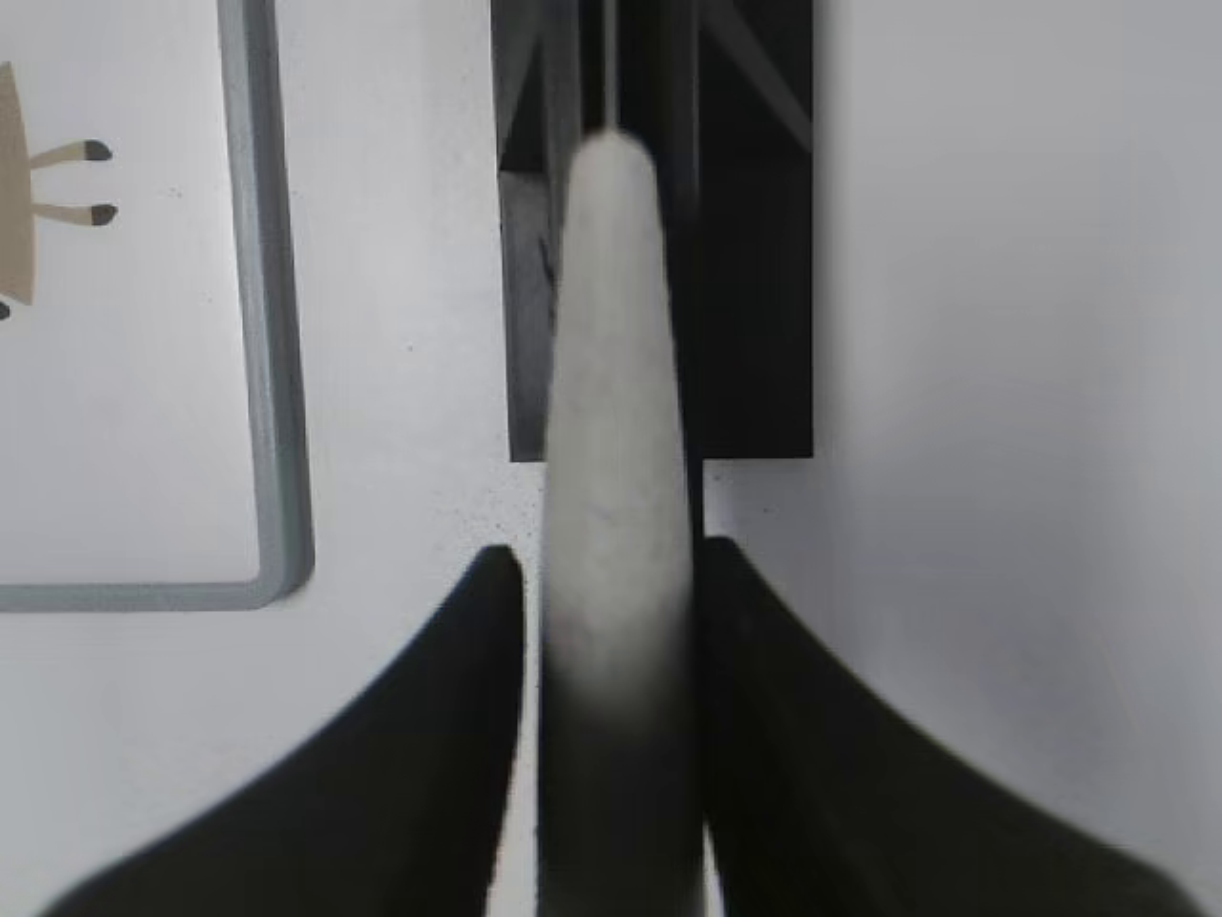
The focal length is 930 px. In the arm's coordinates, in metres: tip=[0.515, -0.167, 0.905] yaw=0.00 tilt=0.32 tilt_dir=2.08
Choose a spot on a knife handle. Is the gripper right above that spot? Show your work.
Knife handle: pixel (615, 476)
Going straight down, the gripper lands at: (605, 620)
Offset right in the image: about 0.004 m
Offset up in the image: about 0.023 m
Image right, in the arm's axes = (cos(yaw), sin(yaw)) = (cos(0.00), sin(0.00)) = (1.000, 0.000)
Image up, in the arm's axes = (-sin(yaw), cos(yaw)) = (0.000, 1.000)
Move = offset right * image right + offset up * image up = 0.004 * (1.000, 0.000) + 0.023 * (0.000, 1.000) = (0.004, 0.023) m
Target = tip + move = (0.515, -0.167) + (0.004, 0.023) = (0.519, -0.144) m
Distance to move = sqrt(0.004^2 + 0.023^2) = 0.023 m
Lined up (within 0.02 m)? 0.023 >= 0.02, so no
